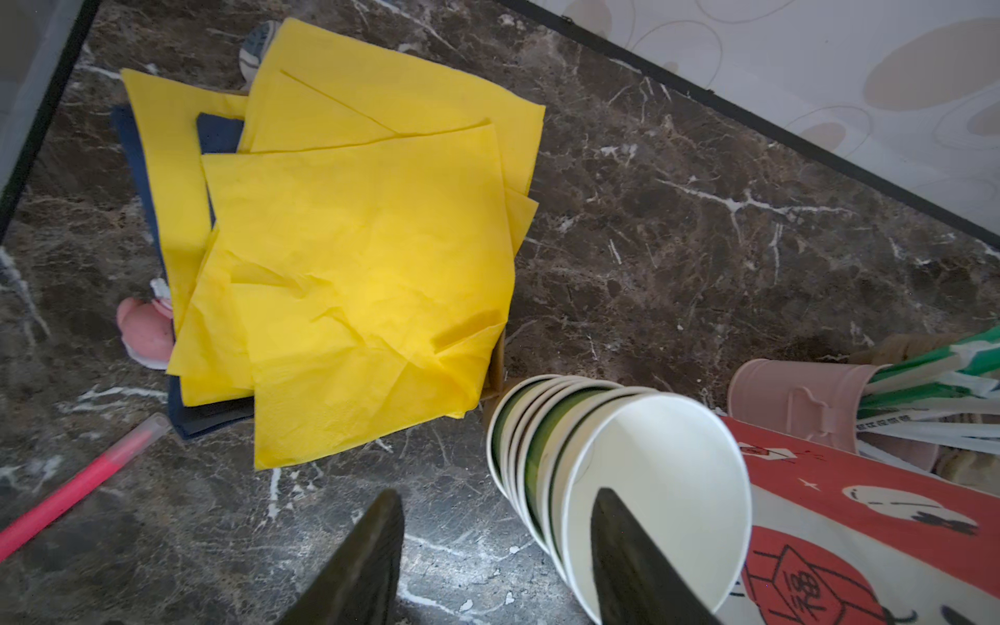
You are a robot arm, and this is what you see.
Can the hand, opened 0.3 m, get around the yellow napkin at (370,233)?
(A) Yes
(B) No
(A) Yes
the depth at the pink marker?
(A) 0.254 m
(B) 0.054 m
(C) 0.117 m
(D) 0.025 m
(A) 0.254 m
